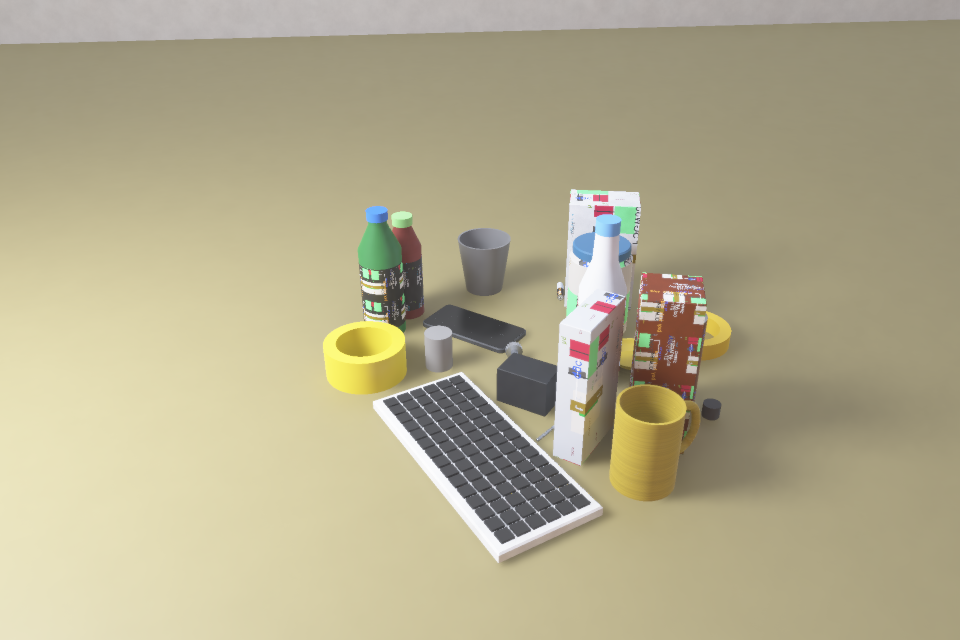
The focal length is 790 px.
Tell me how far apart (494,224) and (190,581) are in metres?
0.925

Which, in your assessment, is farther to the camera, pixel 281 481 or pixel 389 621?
pixel 281 481

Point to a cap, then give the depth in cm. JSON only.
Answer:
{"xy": [711, 409], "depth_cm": 97.8}

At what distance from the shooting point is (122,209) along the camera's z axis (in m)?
1.601

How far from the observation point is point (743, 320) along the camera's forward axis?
1201 millimetres

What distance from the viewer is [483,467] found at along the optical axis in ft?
2.909

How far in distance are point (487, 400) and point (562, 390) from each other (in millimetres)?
151

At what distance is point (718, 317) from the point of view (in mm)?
1161

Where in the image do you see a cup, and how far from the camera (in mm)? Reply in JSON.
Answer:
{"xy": [484, 262], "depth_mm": 1233}

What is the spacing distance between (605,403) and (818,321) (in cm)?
46.2

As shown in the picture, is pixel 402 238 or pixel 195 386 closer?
pixel 195 386

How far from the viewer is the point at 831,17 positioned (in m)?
3.383

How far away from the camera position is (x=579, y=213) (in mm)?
1160

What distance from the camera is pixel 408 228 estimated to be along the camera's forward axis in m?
1.152

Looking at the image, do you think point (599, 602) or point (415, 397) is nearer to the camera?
point (599, 602)

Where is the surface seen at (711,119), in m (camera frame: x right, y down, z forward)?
(0.623, -0.540, 2.135)

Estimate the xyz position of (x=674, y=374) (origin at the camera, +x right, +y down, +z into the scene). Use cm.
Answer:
(21.5, 6.0, 87.8)

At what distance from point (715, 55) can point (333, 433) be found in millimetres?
2389

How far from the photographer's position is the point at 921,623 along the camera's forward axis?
723 millimetres
